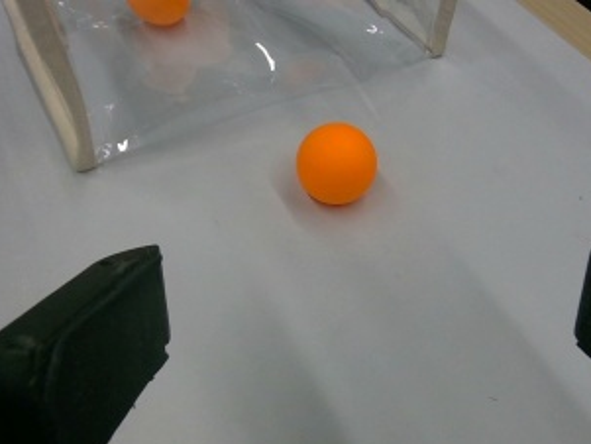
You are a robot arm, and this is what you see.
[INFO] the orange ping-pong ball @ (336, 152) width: 0.04 m
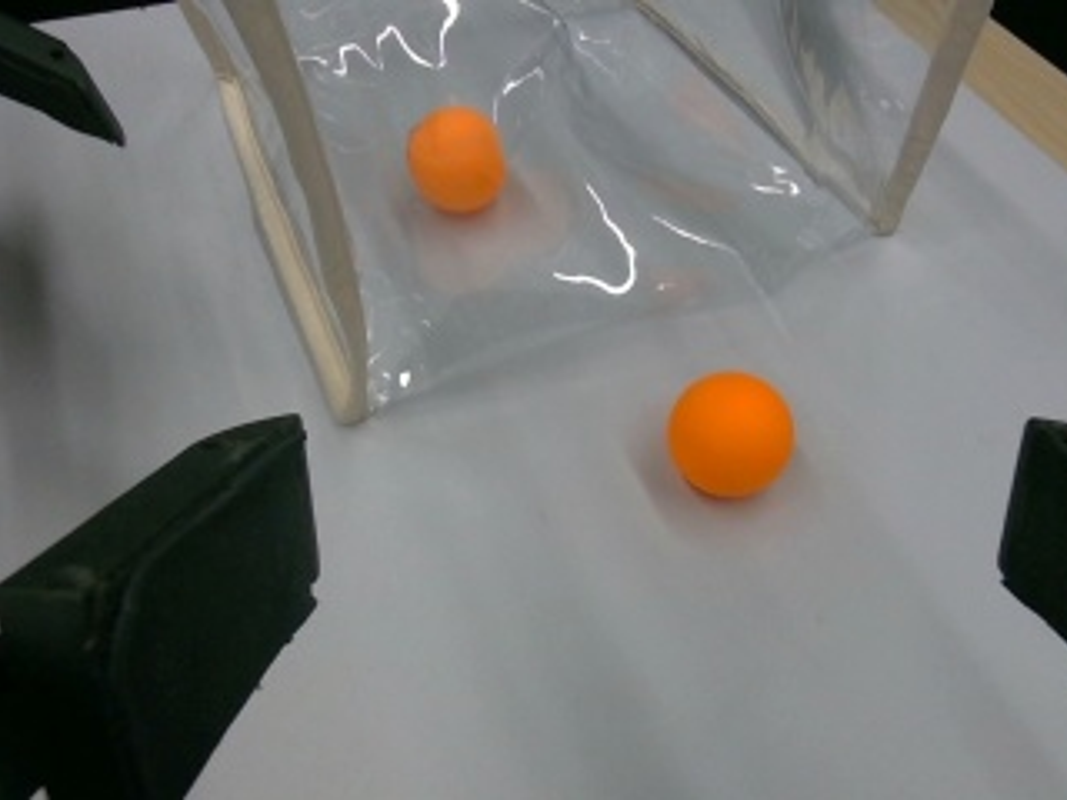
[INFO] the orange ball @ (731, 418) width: 0.04 m
